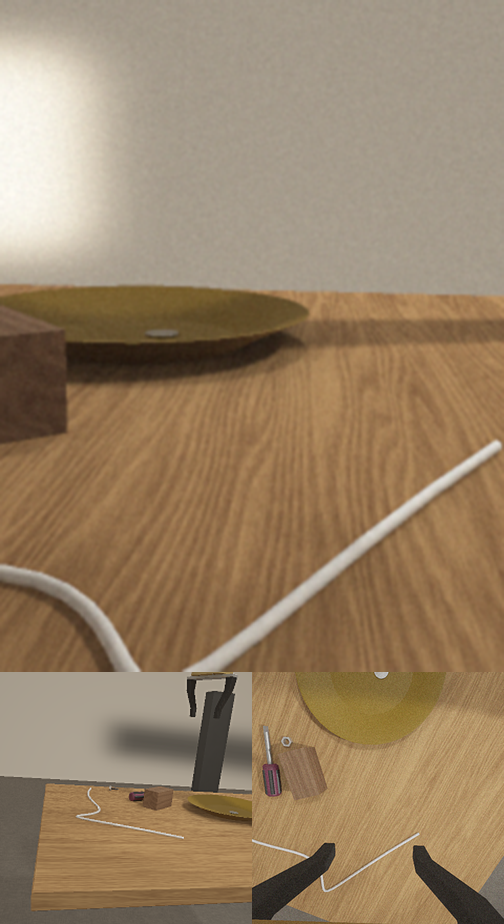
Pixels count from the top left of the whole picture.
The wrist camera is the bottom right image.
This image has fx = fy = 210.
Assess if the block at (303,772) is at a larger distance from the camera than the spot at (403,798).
No
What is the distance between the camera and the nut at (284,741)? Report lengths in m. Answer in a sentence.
The nut at (284,741) is at a depth of 0.380 m.
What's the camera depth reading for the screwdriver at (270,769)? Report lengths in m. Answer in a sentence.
From the lens, the screwdriver at (270,769) is about 0.373 m away.
